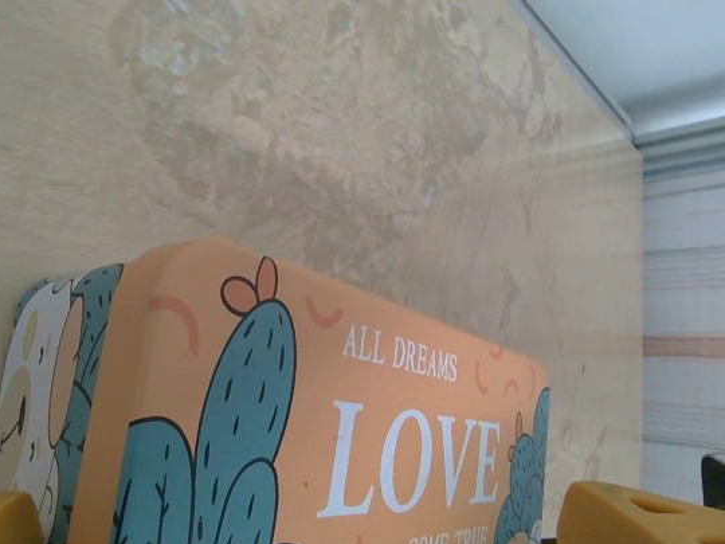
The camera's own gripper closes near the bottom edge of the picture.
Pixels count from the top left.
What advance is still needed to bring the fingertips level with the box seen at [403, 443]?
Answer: 3 cm.
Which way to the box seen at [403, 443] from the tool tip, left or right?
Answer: Right.
